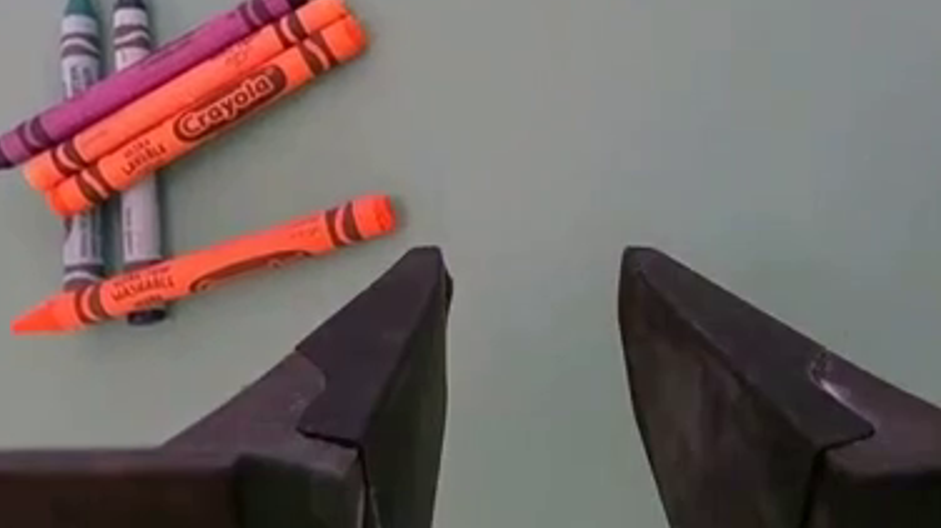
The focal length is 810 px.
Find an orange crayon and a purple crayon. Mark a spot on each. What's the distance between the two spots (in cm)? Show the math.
Orange crayon: at (354, 223), depth ≈ 17.6 cm
Purple crayon: at (68, 116), depth ≈ 19.1 cm
Difference across the image ≈ 7.4 cm
Depth difference = 19.1 - 17.6 = 1.5 cm
Straight-line distance = sqrt(difference across the image^2 + depth difference^2) = sqrt(7.4^2 + 1.5^2) = 7.6 cm
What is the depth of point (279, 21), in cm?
19.2
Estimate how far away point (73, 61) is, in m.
0.21
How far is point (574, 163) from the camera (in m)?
0.17
